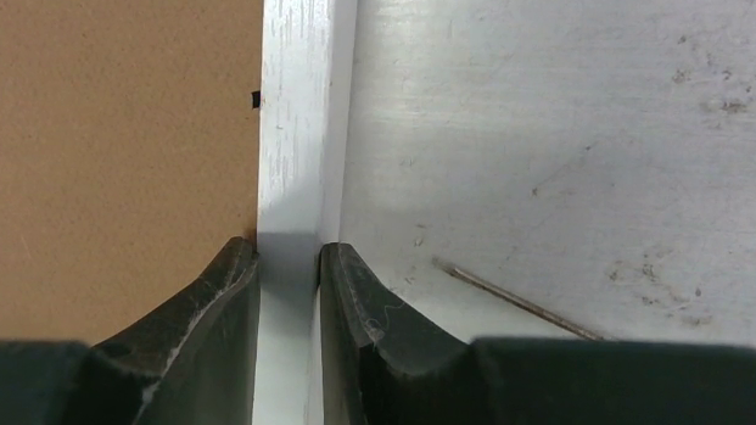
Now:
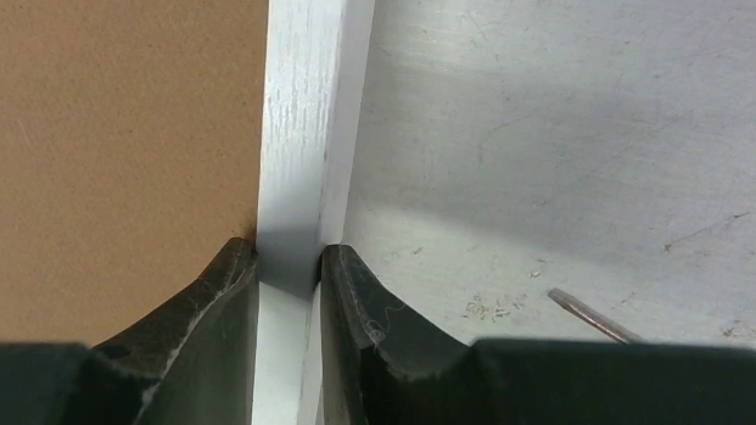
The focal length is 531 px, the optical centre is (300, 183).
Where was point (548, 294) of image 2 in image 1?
[436, 262]
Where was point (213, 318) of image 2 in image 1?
on the gripper
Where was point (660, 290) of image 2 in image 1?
[539, 240]
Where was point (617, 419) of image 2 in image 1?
on the gripper
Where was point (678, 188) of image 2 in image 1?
[528, 127]
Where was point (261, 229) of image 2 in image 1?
moved
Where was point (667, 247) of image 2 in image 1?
[534, 192]
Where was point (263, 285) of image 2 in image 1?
moved
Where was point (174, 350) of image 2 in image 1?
on the gripper
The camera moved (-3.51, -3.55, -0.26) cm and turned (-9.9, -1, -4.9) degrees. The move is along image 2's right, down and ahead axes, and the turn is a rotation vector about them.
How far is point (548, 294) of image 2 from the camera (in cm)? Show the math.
Same point in image 1: (436, 262)
Lens distortion: small
Corrected for the turn = (436, 262) rotated by (9.9, 1, 4.9) degrees = (441, 182)
Parallax in y = 182 - 294 = -112 px
Pixels from centre = 182 - 183 = -1 px
Depth = (focal length * move down - pixels from centre * move ahead) / parallax = (531 * (-3.55) - (-1) * (-0.26)) / (-112) = (-1885.05 - 0.26) / (-112) = -1885.31 / (-112) = 16.8 cm
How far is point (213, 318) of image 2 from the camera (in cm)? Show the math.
Same point in image 1: it moves with the camera, so can't triangulate
Depth ≈ 8.6 cm
